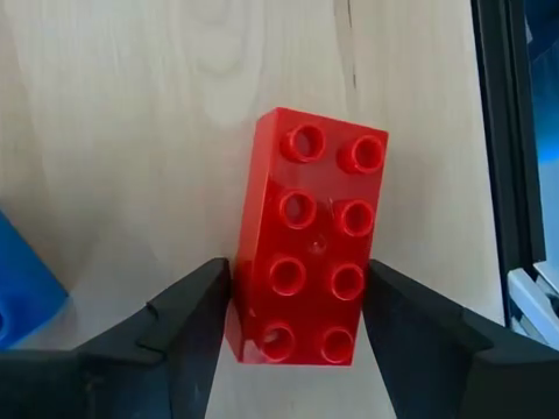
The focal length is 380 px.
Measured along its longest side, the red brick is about 5.9 cm.
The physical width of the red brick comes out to 3.3 cm.
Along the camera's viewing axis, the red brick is 9.0 cm out.
